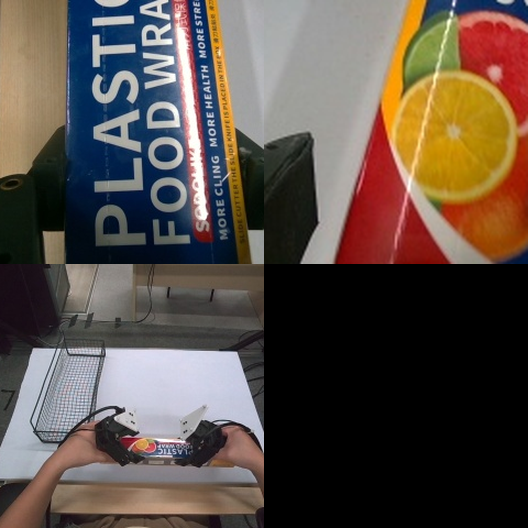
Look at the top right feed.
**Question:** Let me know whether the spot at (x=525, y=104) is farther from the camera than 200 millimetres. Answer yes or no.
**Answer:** No.

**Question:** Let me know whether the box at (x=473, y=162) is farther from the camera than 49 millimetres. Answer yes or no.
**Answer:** Yes.

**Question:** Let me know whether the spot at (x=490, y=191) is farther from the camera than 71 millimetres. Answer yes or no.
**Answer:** Yes.

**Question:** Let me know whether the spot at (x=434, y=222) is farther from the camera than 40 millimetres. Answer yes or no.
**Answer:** Yes.

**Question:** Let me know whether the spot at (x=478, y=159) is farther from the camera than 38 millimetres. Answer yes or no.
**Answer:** Yes.

